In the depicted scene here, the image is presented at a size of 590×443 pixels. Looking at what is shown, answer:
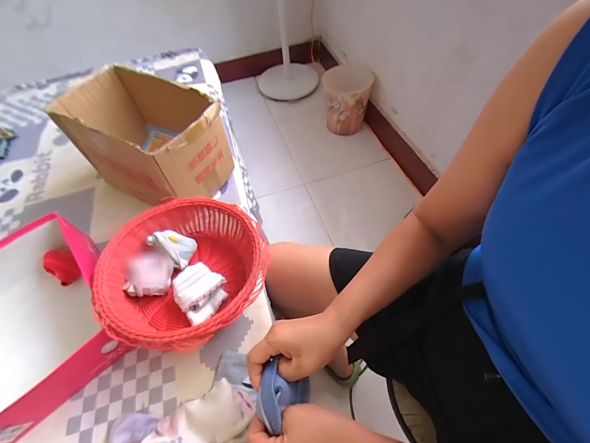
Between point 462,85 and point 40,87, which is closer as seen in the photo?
point 462,85

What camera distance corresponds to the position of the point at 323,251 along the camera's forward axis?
0.58m

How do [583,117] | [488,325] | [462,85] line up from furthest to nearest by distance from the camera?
1. [462,85]
2. [488,325]
3. [583,117]

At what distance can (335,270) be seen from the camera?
508 millimetres

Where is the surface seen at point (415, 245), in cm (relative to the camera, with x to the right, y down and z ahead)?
(16.0, 3.2, 38.0)

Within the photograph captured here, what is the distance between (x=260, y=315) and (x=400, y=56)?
0.98m

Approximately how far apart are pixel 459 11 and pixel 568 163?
0.76 m

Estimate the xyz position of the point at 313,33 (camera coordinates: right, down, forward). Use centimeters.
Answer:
(10.8, -110.8, 169.7)

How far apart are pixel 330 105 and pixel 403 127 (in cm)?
34.7

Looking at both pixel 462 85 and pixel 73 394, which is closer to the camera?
pixel 73 394

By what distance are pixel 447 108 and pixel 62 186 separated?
1.18 metres

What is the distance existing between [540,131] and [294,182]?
4.645 ft

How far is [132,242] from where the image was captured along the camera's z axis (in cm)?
54.8

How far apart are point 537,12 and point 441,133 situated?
0.43m

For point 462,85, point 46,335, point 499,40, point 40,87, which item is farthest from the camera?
point 40,87

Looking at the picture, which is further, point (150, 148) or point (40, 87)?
point (40, 87)

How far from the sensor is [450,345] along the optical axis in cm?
39.0

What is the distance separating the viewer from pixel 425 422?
0.45m

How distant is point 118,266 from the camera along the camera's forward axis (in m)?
0.52

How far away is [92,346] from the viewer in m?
0.44

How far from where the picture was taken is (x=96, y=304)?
447 millimetres

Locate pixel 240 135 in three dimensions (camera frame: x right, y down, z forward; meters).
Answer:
(-0.299, -0.472, 1.573)

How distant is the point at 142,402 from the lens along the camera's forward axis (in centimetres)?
46.5
